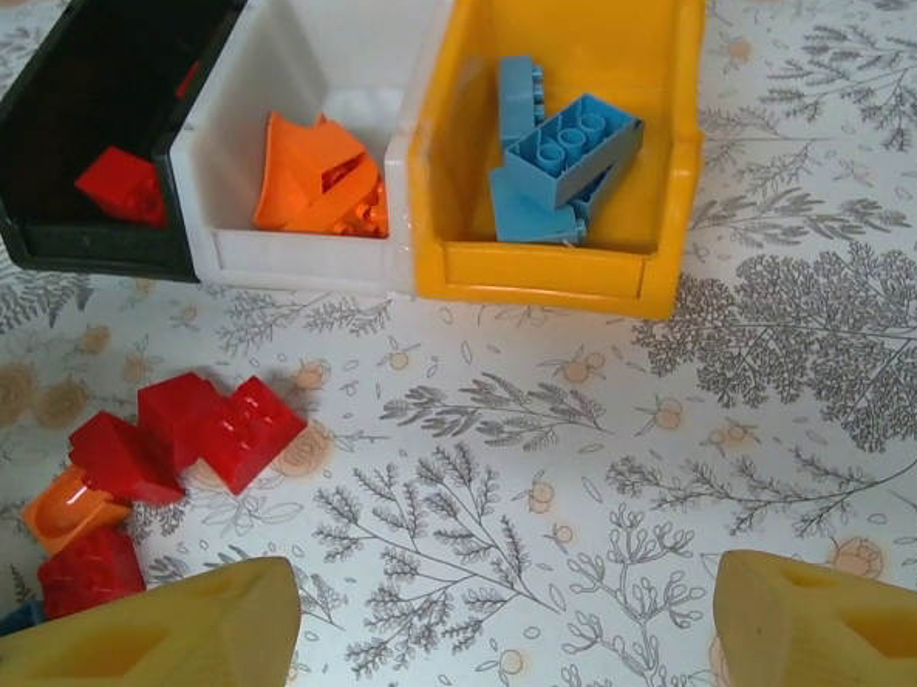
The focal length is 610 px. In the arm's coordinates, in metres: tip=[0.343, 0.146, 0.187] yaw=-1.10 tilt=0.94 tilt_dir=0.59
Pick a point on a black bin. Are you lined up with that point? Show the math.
Black bin: pixel (93, 245)
Where the gripper would land if lowered vertically: (570, 638)
Gap right in the image ≈ -0.242 m
Gap up in the image ≈ 0.195 m
Image right, in the arm's axes = (cos(yaw), sin(yaw)) = (cos(-1.10), sin(-1.10)) = (0.454, -0.891)
Image up, in the arm's axes = (-sin(yaw), cos(yaw)) = (0.891, 0.454)
Move = gap right * image right + gap up * image up = -0.242 * (0.454, -0.891) + 0.195 * (0.891, 0.454) = (0.064, 0.304) m
Goal = tip + move = (0.343, 0.146) + (0.064, 0.304) = (0.407, 0.450) m
Distance to move = sqrt(0.064^2 + 0.304^2) = 0.311 m
Lined up (within 0.02 m)? 0.311 >= 0.02, so no
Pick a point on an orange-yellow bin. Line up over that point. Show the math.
Orange-yellow bin: pixel (542, 266)
Where the gripper would land if lowered vertically: (570, 638)
Gap right in the image ≈ 0.000 m
Gap up in the image ≈ 0.150 m
Image right, in the arm's axes = (cos(yaw), sin(yaw)) = (cos(-1.10), sin(-1.10)) = (0.454, -0.891)
Image up, in the arm's axes = (-sin(yaw), cos(yaw)) = (0.891, 0.454)
Move = gap right * image right + gap up * image up = 0.000 * (0.454, -0.891) + 0.150 * (0.891, 0.454) = (0.134, 0.068) m
Goal = tip + move = (0.343, 0.146) + (0.134, 0.068) = (0.477, 0.214) m
Distance to move = sqrt(0.134^2 + 0.068^2) = 0.150 m
Lined up to begin with (within 0.02 m)? 0.150 >= 0.02, so no
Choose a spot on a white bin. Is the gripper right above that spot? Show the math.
White bin: pixel (296, 260)
Where the gripper would land if lowered vertically: (570, 638)
Gap right in the image ≈ -0.120 m
Gap up in the image ≈ 0.169 m
Image right, in the arm's axes = (cos(yaw), sin(yaw)) = (cos(-1.10), sin(-1.10)) = (0.454, -0.891)
Image up, in the arm's axes = (-sin(yaw), cos(yaw)) = (0.891, 0.454)
Move = gap right * image right + gap up * image up = -0.120 * (0.454, -0.891) + 0.169 * (0.891, 0.454) = (0.096, 0.184) m
Goal = tip + move = (0.343, 0.146) + (0.096, 0.184) = (0.439, 0.330) m
Distance to move = sqrt(0.096^2 + 0.184^2) = 0.208 m
Lined up (within 0.02 m)? 0.208 >= 0.02, so no
